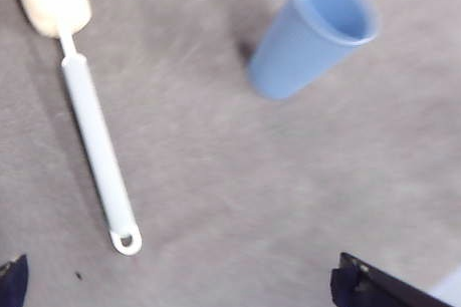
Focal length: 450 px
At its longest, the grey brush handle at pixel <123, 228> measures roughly 0.170 meters.
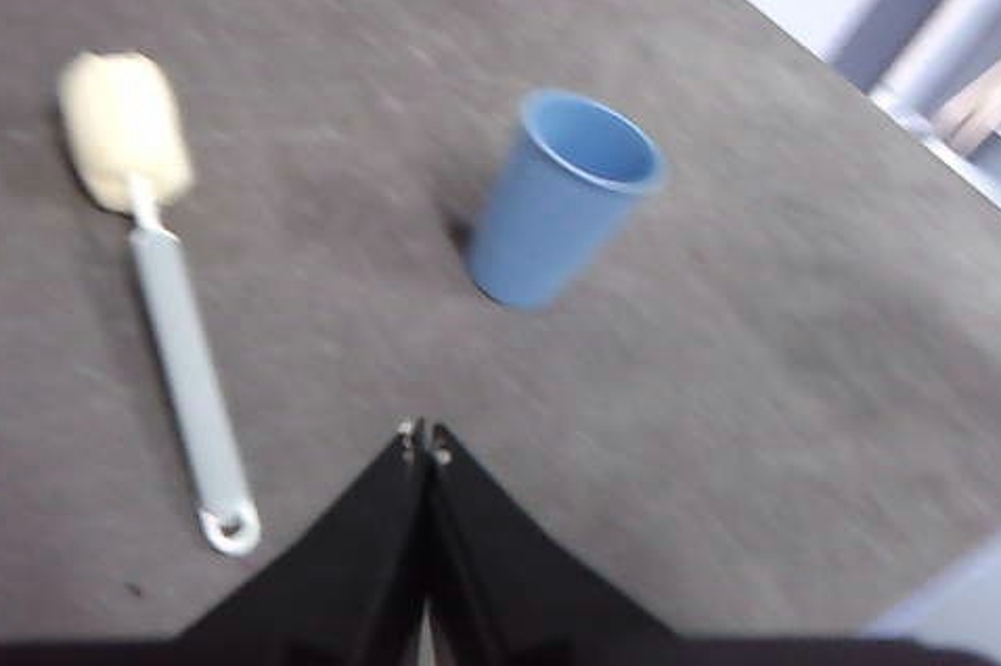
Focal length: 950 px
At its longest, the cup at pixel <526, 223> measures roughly 0.125 meters.
